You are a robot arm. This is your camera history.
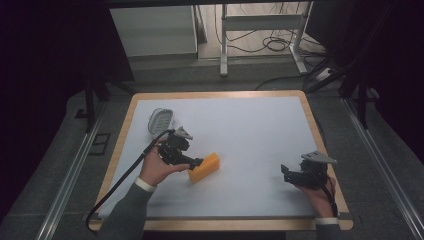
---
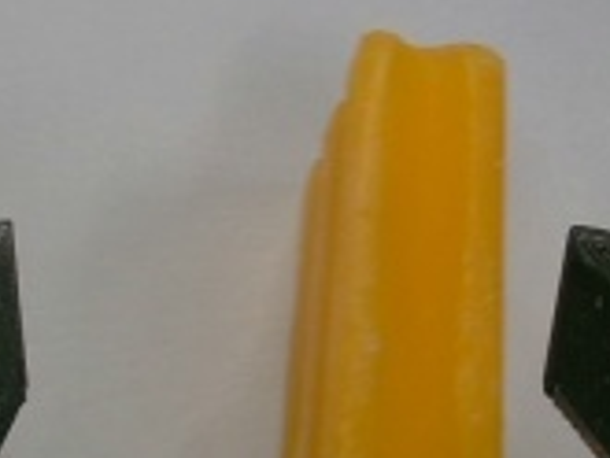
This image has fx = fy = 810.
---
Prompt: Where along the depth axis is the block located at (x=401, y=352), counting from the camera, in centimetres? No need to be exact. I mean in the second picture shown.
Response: 14 cm

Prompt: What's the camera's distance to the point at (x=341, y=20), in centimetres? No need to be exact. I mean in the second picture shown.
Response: 24 cm

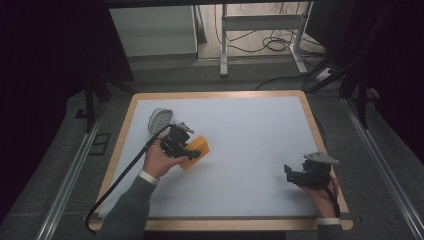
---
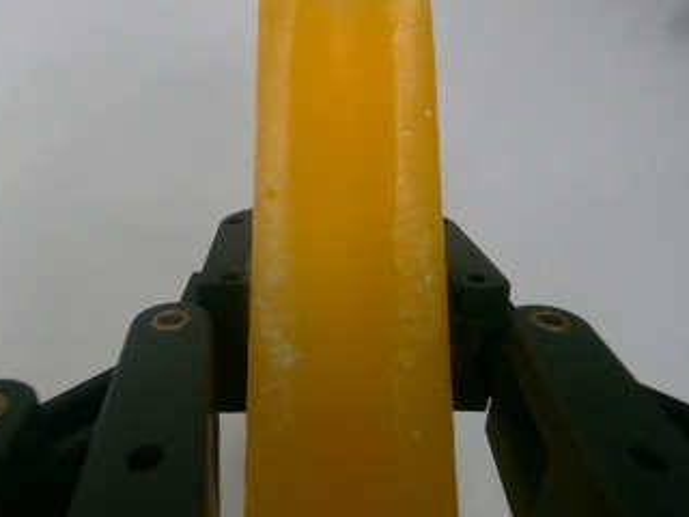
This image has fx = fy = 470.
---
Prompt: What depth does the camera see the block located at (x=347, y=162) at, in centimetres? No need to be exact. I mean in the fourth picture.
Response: 8 cm

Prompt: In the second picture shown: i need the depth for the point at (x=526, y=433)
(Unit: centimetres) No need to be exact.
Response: 21 cm

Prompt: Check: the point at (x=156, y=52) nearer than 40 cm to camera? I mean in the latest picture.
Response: yes

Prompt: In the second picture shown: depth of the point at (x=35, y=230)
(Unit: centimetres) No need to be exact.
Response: 21 cm

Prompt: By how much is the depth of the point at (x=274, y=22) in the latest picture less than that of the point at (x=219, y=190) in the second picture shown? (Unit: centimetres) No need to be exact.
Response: 13 cm

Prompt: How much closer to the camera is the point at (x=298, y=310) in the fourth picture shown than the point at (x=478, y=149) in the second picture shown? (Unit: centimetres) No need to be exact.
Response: 8 cm

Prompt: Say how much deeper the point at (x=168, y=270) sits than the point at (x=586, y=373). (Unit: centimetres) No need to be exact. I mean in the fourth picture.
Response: 12 cm

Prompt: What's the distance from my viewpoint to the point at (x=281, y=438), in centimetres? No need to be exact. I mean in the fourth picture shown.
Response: 7 cm

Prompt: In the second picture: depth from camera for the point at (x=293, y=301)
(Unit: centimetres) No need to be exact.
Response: 21 cm

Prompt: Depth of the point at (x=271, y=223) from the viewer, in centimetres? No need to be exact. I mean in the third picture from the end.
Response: 22 cm

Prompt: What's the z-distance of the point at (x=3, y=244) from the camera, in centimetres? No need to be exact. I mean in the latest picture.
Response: 17 cm

